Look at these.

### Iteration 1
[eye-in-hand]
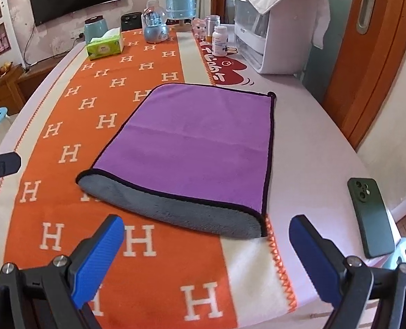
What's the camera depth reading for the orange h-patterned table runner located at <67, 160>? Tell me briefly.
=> Maybe 35.1 centimeters.

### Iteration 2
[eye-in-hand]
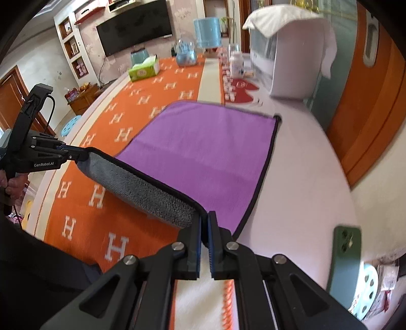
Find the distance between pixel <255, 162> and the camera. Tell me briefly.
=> About 26.2 centimeters from the camera.
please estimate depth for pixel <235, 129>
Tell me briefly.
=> Around 31.2 centimeters.
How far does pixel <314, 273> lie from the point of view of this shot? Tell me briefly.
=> Maybe 14.9 centimeters.
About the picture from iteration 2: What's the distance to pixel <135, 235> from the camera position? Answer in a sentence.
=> Pixel <135, 235> sits about 21.3 centimeters away.
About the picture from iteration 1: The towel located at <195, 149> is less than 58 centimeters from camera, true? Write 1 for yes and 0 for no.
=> 1
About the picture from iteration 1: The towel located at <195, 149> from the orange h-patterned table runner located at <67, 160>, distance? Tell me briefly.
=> Around 25.3 centimeters, point to point.
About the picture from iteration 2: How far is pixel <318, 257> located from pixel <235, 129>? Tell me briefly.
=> About 28.7 centimeters.
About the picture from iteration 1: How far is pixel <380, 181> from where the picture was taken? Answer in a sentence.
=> That's 31.4 centimeters.
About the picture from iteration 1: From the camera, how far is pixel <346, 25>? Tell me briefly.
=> Roughly 34.1 centimeters.
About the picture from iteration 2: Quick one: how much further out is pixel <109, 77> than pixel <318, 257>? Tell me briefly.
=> Looks like 172.3 centimeters.
